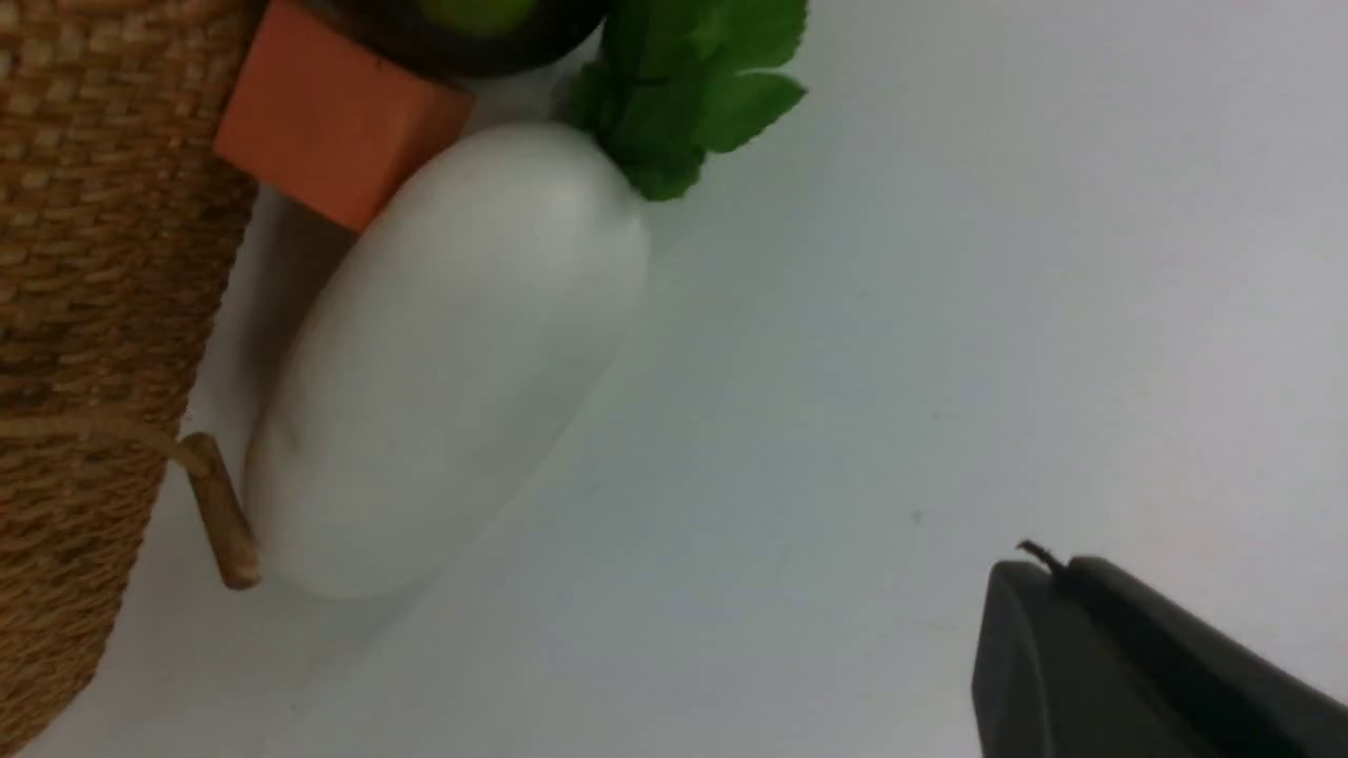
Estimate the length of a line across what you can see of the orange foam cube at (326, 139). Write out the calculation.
Real span ≈ 3.3 cm
Endpoints: (294, 198), (373, 53)
Span in the image = √((373 − 294)² + (198 − 53)²) = 165 px
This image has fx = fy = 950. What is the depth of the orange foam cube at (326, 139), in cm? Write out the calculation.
Distance = focal length × real span ÷ span in the image = 950 × 3.3 ÷ 165 = 19.0 cm
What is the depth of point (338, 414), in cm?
18.6
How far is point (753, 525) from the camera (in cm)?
23.6
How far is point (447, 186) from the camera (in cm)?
18.0
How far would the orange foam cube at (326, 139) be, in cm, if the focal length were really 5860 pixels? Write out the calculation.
Distance = focal length × real span ÷ span in the image = 5860 × 3.3 ÷ 165 = 117.2 cm
